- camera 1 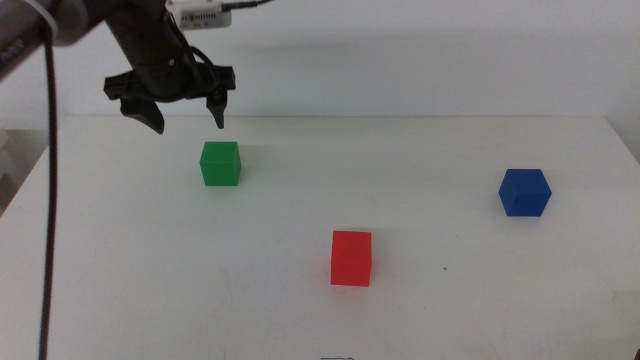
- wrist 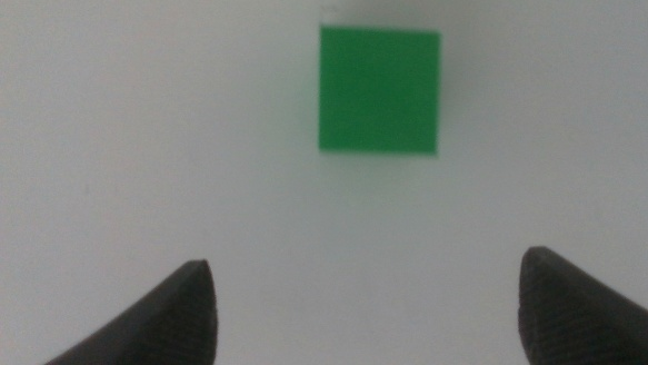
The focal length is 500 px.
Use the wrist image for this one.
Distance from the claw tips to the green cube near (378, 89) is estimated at 10 cm.
